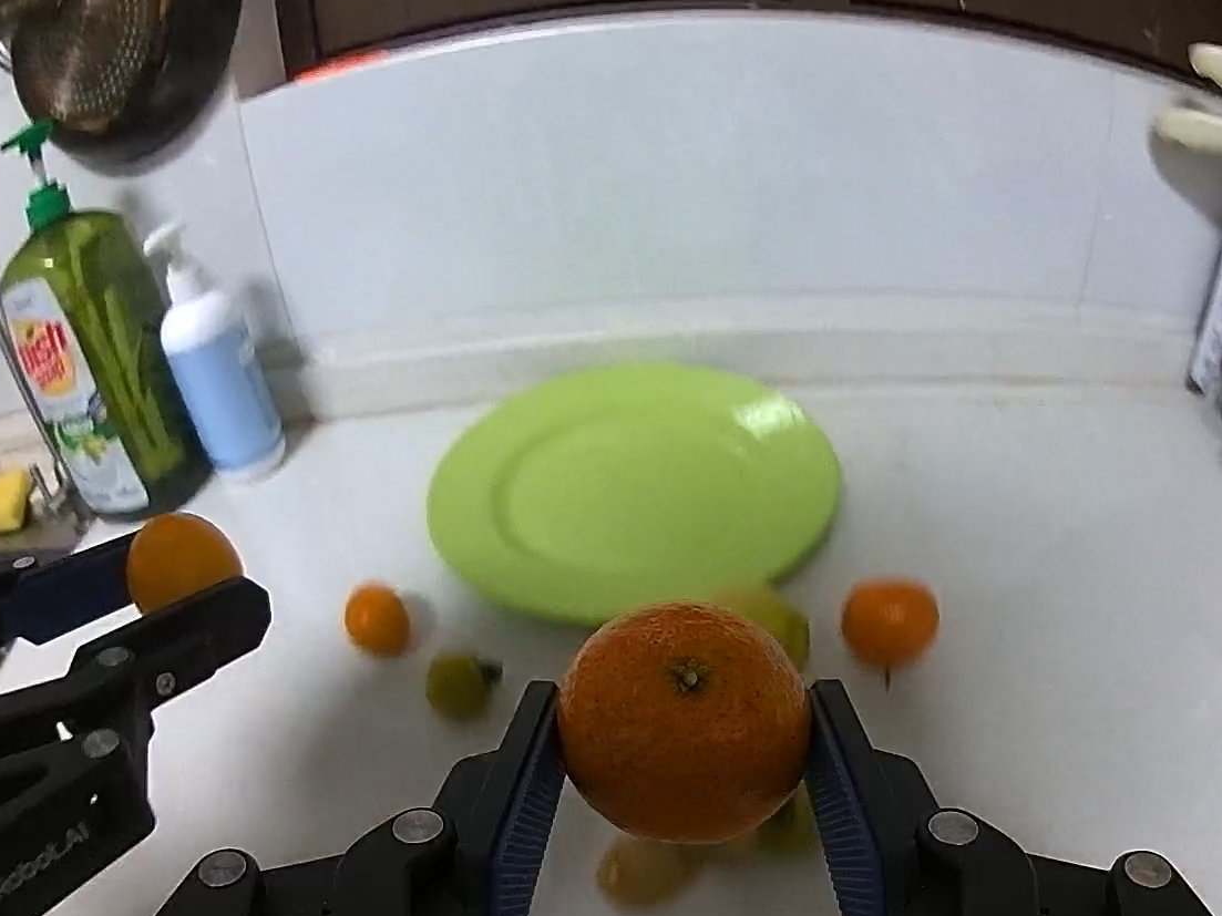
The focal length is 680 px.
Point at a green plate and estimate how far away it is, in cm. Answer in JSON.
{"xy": [603, 494], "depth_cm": 37.0}
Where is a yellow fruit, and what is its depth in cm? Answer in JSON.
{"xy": [177, 554], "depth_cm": 13.5}
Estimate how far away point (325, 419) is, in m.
0.465
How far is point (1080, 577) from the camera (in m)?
0.310
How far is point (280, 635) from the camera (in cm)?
30.2
